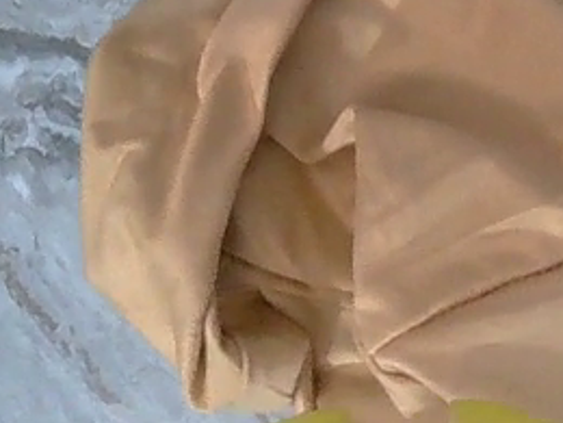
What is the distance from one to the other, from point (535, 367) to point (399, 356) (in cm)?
3.3

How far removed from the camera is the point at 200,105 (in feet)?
0.760

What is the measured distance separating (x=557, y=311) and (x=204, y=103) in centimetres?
10.6

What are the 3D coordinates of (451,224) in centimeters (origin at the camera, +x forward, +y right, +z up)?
(20.7, 4.2, -0.3)

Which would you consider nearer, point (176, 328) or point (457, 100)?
point (457, 100)

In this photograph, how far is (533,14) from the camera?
21.5 cm

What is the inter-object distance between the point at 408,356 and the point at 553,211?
0.050m

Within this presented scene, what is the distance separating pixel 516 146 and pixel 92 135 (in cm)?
11.6

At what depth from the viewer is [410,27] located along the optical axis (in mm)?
236

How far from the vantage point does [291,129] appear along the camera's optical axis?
24.0 centimetres

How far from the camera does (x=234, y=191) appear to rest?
23.8 cm

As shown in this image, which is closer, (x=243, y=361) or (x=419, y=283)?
(x=419, y=283)

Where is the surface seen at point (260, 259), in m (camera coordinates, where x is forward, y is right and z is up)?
(0.252, -0.005, -0.013)

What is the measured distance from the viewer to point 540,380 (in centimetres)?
19.7

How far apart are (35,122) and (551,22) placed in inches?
11.93

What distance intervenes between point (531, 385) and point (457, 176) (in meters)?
0.053

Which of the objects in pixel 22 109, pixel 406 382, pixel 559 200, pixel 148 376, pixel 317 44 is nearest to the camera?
pixel 559 200

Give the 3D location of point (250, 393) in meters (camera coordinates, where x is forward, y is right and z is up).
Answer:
(0.254, -0.008, -0.052)

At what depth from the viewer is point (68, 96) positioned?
429 mm

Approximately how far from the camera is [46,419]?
1.398 feet

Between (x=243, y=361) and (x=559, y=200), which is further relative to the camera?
(x=243, y=361)

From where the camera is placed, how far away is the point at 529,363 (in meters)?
0.197

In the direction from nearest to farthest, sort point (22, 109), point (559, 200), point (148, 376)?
point (559, 200), point (148, 376), point (22, 109)
